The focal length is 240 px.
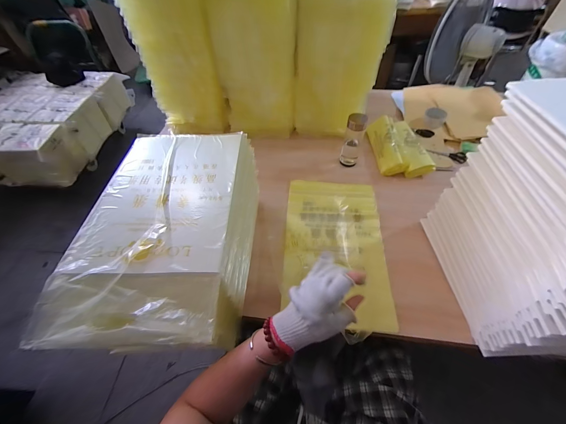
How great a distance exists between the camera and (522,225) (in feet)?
1.44

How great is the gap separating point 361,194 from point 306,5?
0.61 metres

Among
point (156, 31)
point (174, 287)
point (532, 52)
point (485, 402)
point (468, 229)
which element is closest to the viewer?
point (174, 287)

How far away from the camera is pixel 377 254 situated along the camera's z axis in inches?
28.10

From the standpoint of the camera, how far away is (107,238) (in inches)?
17.58

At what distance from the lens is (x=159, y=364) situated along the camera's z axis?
48.57 inches

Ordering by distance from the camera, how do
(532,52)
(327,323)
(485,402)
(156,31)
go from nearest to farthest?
1. (327,323)
2. (156,31)
3. (532,52)
4. (485,402)

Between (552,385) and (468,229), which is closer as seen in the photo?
(468,229)

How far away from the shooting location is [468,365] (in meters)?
1.19

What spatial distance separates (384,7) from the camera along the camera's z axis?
2.352ft

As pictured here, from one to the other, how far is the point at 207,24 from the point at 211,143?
1.521 ft

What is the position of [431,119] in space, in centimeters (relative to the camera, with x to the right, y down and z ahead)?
(64.3, -40.2, 105.1)

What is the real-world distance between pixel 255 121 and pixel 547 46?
1224mm

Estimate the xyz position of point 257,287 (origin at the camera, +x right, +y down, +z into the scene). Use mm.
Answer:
(-71, 208, 668)

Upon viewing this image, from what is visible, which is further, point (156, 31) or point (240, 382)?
point (156, 31)

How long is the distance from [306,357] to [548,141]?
106.7 centimetres

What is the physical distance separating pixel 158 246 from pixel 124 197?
0.15 m

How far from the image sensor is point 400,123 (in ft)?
3.33

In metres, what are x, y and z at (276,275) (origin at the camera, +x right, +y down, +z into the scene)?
(-0.017, 0.179, 0.678)

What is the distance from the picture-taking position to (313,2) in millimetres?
734

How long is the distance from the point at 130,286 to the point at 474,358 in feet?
5.12

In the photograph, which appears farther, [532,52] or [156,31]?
[532,52]

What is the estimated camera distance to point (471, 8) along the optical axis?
44.97 inches
